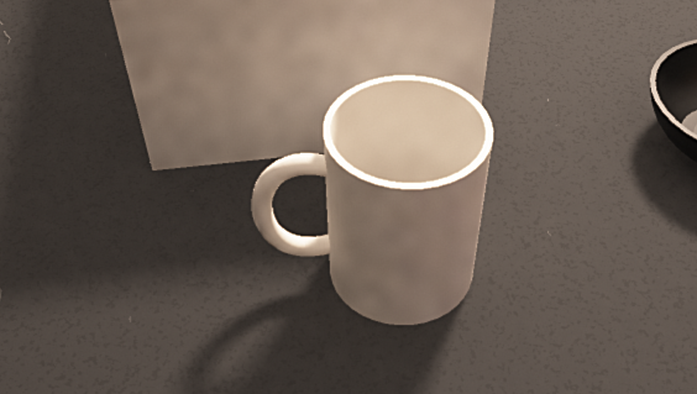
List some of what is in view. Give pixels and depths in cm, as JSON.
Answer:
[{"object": "mug", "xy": [384, 224], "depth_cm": 38.0}]

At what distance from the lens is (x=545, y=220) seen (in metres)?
0.482

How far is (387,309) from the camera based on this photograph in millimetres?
425

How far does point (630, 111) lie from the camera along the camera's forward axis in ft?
1.793

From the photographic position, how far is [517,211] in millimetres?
487

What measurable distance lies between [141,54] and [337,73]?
107 millimetres

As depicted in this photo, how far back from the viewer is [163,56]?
45.7 cm

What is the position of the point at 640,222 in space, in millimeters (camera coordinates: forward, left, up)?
(479, -167, -15)

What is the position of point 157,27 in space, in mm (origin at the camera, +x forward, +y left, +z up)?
(444, 98, 87)

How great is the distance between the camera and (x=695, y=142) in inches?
18.61

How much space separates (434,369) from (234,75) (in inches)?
7.61

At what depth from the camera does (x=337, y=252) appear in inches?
16.59

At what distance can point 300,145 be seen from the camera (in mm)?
516
